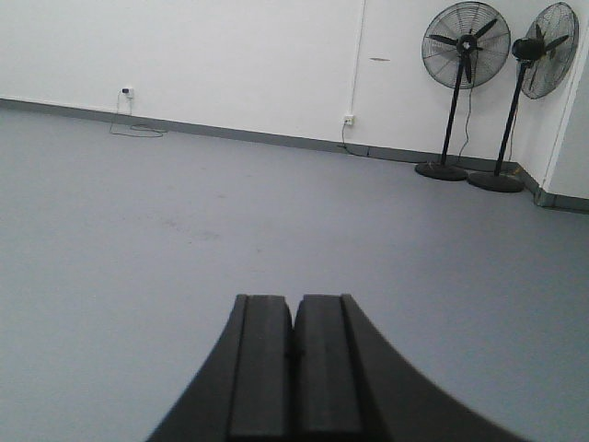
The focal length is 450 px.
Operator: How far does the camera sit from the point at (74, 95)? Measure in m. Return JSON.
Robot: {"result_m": 4.346}
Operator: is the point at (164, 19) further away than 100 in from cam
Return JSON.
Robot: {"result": true}
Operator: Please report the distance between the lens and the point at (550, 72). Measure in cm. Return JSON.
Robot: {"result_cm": 311.4}
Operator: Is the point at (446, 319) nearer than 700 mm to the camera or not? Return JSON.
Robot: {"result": false}
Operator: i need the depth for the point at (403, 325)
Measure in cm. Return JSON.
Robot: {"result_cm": 165.9}
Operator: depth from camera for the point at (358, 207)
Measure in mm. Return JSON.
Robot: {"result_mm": 2749}
